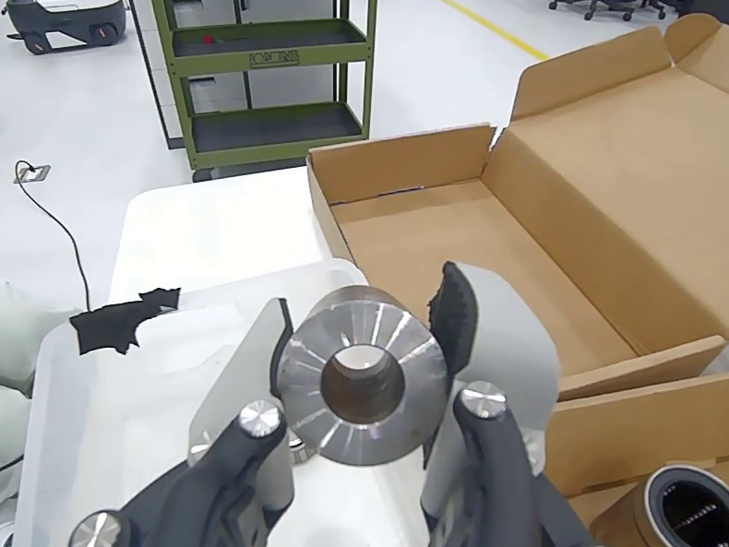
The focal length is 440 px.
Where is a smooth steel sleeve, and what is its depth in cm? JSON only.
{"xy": [352, 420], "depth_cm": 10.5}
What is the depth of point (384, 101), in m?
2.057
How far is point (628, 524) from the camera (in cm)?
21.0
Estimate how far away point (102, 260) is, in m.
1.348
